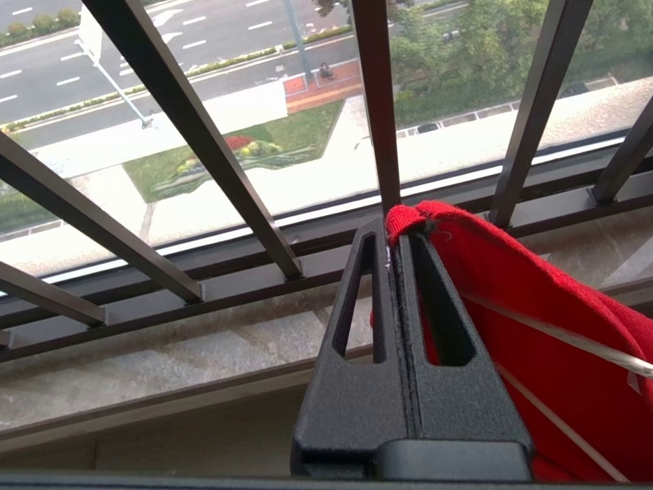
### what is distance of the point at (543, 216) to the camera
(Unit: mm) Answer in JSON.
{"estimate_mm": 528}

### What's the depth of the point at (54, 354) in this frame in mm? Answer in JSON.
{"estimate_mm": 678}

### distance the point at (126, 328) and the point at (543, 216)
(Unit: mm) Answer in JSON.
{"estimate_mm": 560}

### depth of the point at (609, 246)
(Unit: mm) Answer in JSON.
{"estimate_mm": 552}

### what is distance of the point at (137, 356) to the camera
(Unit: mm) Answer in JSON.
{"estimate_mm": 650}

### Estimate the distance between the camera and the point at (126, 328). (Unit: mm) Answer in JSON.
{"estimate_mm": 608}

